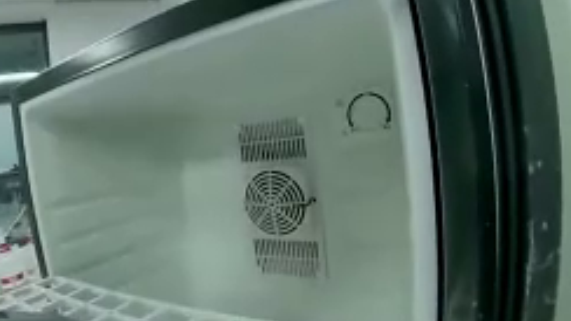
how wide would u say the round fan grille is around 0.085 metres
How far does the camera sit from the round fan grille? around 0.453 metres
